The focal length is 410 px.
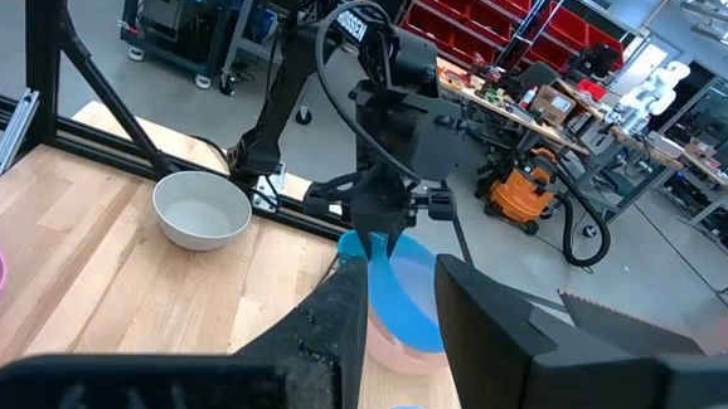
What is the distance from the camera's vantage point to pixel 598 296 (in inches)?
121.75

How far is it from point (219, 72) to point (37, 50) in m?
2.497

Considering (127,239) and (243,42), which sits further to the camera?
(243,42)

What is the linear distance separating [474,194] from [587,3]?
2892 millimetres

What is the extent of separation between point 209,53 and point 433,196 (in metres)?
2.833

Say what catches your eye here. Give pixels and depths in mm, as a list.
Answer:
- orange-pink bowl (404, 361): 554 mm
- light blue bowl (389, 274): 554 mm

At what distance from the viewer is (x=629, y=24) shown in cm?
478.8

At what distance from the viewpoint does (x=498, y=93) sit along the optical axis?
345.6 cm

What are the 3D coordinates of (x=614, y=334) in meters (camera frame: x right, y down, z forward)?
(1.705, 0.886, 2.784)

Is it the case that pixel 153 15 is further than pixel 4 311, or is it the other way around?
pixel 153 15

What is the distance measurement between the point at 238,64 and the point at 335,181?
3.017 metres

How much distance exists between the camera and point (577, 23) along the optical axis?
176.11 inches

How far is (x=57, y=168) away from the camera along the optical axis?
708 millimetres

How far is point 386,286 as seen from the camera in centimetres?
55.6

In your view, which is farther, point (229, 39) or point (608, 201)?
point (608, 201)

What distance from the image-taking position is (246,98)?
3048 mm

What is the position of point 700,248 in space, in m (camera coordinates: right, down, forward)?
(4.237, 0.555, 5.132)

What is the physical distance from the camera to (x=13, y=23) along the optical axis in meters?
2.495
